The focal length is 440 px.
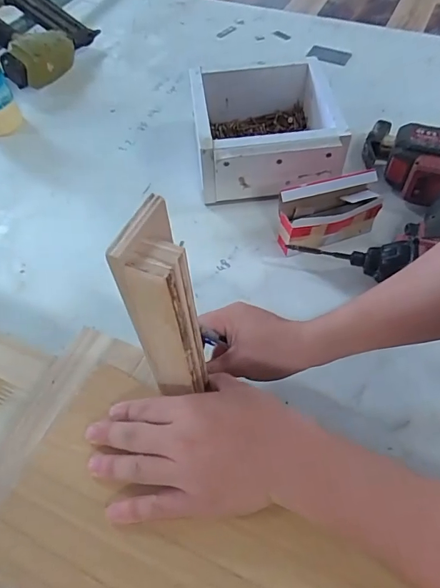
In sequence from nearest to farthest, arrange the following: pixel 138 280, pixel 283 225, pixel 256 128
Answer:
pixel 138 280, pixel 283 225, pixel 256 128

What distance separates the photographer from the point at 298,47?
0.869m

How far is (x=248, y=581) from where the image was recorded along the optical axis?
0.287 meters

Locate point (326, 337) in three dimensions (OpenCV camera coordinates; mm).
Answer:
(94, 38, 390)

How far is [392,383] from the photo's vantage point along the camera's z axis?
1.544 feet

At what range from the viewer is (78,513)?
30.8 cm

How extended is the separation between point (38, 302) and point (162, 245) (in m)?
0.363

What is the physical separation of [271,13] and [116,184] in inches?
22.20

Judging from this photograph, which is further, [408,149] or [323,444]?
[408,149]

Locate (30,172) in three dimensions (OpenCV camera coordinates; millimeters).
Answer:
(-284, -181, 658)

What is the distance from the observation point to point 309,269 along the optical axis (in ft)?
1.842

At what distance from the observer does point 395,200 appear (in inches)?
24.43

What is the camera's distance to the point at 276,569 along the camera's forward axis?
0.290 m

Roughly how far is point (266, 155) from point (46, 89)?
480mm

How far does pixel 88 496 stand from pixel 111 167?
50.1cm

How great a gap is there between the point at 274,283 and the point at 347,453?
299 mm

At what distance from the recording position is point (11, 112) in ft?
2.328

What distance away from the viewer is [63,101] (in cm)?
77.3

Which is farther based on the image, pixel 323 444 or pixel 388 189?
pixel 388 189

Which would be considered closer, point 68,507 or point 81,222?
point 68,507

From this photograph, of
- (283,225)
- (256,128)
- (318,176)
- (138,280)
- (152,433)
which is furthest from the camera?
(256,128)

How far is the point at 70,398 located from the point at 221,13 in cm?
91.9

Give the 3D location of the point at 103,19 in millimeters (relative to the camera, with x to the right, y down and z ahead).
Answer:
(-249, -585, 936)
